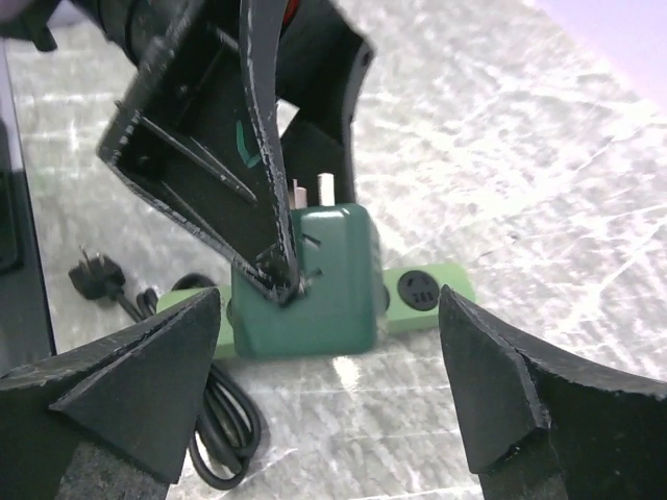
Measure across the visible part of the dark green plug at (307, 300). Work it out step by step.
Physical span ≈ 5.6 cm
Edge pixels: (301, 209), (311, 355)
Span in pixels = √((311 − 301)² + (355 − 209)²) = 146 px
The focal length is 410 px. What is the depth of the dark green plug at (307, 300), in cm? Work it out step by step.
Depth = focal length × physical span / span in pixels = 410 × 5.6 / 146 = 15.7 cm
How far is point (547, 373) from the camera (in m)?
0.074
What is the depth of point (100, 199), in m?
0.405
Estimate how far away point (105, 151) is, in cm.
14.5
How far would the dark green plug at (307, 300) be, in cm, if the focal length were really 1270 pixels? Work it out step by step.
Depth = focal length × physical span / span in pixels = 1270 × 5.6 / 146 = 48.7 cm
